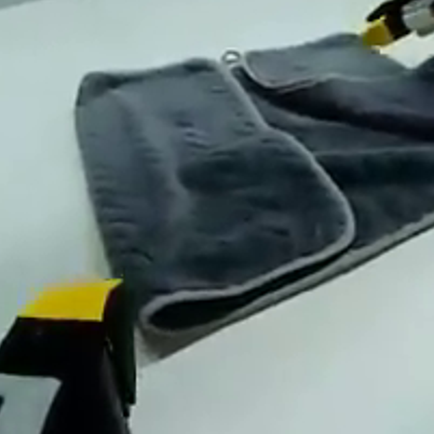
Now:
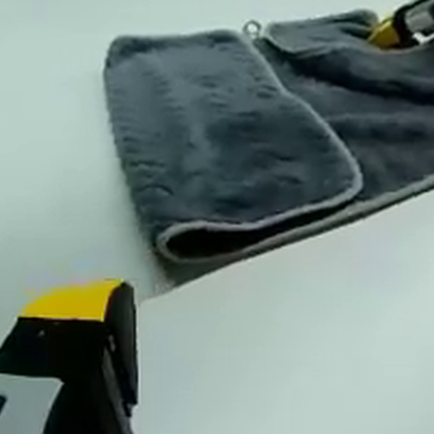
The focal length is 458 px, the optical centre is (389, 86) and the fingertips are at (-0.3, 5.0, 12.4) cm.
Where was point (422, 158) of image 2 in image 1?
[420, 196]
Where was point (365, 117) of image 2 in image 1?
[357, 152]
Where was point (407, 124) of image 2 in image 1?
[403, 154]
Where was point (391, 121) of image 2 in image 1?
[386, 154]
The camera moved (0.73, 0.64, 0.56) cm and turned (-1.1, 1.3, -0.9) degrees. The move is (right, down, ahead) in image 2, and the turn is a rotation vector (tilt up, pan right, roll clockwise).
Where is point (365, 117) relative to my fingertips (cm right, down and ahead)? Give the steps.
Match in image 1: (357, 152)
Lens distortion: too large to triangulate
Depth ~ 38.8 cm
Right of the camera = (x - centre x) * depth / focal length = (365 - 389) * 38.8 / 458 = -2.0 cm
Down from the camera = (y - centre y) * depth / focal length = (117 - 86) * 38.8 / 458 = 2.6 cm
From the fingertips = (right, down, depth) - fingertips = (-2.0, 2.6, 38.8) - (-0.3, 5.0, 12.4) = (-1.7, -2.4, 26.4) cm
Is that point where the fingertips would close? no
